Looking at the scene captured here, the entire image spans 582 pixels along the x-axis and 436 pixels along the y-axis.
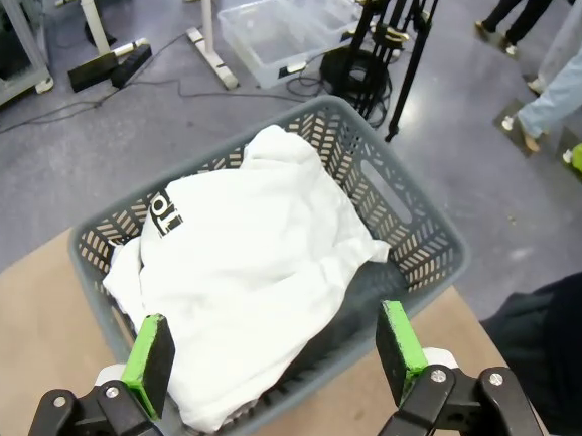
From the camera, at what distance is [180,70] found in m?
1.69

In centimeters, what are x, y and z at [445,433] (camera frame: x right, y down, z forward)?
(18.1, 25.1, 35.1)

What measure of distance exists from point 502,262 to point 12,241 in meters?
2.12

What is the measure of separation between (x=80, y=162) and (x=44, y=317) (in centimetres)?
128.3

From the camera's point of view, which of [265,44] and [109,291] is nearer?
[109,291]

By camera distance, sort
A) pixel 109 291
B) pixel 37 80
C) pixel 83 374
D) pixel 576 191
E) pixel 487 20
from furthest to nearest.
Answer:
pixel 487 20, pixel 576 191, pixel 37 80, pixel 83 374, pixel 109 291

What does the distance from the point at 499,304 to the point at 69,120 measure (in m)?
2.12

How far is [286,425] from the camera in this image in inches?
13.66

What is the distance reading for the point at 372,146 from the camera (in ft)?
1.19

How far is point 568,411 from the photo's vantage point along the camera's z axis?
16.65 inches

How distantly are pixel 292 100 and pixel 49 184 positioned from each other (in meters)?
1.18

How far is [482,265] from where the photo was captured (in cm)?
140.5

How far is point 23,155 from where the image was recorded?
1.41 m

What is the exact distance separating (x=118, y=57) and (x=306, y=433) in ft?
6.40

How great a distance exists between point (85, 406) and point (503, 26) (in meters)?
3.18

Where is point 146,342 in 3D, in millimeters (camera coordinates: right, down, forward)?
(-50, 43, 116)

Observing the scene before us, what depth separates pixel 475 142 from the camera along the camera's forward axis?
1.68m

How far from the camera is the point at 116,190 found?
4.545 feet

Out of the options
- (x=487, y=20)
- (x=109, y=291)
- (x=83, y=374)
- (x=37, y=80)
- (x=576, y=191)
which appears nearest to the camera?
(x=109, y=291)

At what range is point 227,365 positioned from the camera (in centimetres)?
26.8

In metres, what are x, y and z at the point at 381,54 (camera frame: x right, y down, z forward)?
(0.276, -0.501, 1.030)

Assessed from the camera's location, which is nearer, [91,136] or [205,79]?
[91,136]

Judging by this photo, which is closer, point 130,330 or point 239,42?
point 130,330
